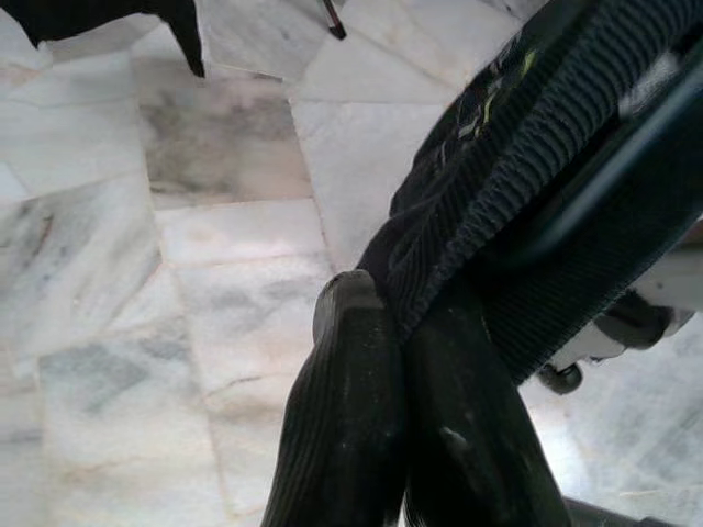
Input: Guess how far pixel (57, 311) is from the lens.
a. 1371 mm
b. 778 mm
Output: b
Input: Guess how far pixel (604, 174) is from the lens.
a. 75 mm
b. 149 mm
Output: a
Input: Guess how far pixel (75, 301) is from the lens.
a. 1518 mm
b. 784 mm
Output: b
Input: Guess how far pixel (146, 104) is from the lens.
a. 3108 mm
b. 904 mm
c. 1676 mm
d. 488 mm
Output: b
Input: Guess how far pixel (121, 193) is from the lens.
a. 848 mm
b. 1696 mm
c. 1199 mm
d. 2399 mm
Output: a
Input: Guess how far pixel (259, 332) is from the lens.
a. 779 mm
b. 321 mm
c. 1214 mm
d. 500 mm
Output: a
